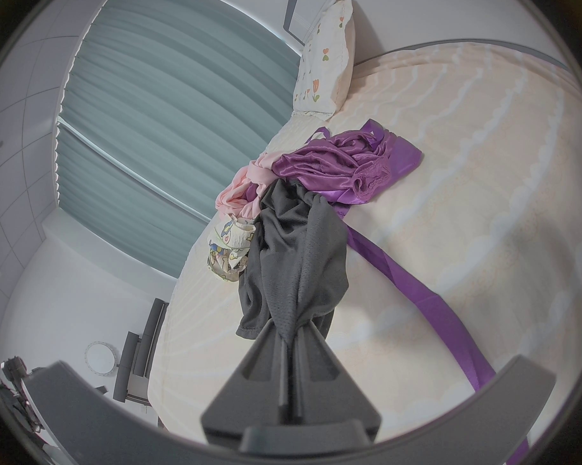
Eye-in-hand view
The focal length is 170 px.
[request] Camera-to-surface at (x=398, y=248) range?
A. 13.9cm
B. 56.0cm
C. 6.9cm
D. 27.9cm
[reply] A. 13.9cm
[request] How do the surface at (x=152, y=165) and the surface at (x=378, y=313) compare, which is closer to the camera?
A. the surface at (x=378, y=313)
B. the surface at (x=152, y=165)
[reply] A. the surface at (x=378, y=313)
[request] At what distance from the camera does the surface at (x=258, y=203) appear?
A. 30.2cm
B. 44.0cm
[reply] A. 30.2cm
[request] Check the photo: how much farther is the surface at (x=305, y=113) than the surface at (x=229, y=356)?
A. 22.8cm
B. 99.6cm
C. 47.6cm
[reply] C. 47.6cm
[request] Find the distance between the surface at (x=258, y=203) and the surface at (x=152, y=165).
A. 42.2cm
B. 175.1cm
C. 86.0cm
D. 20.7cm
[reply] B. 175.1cm
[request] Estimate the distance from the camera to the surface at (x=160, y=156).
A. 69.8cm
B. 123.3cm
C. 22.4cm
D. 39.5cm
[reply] B. 123.3cm
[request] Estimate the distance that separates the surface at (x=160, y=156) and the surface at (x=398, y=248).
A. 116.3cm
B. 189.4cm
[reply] B. 189.4cm
